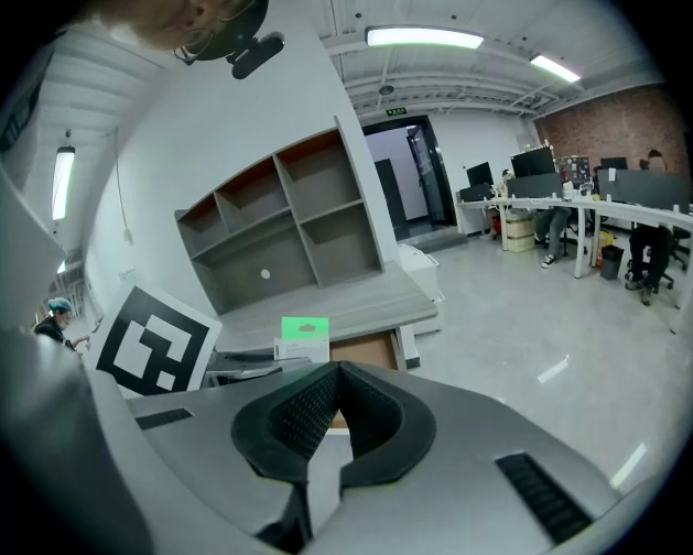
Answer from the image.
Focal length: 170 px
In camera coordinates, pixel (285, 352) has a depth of 17 centimeters.
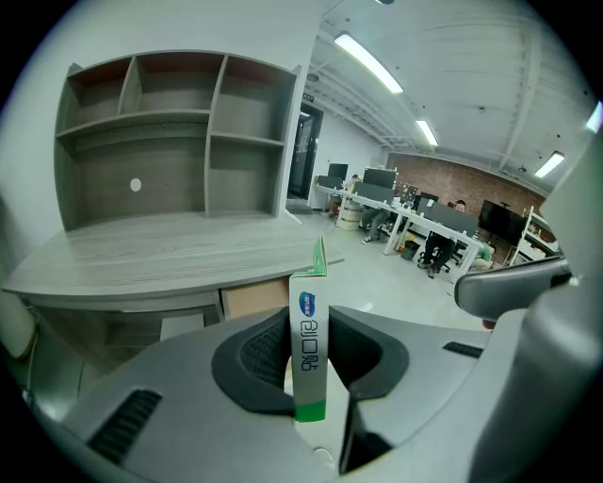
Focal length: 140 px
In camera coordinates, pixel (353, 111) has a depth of 265 centimeters.
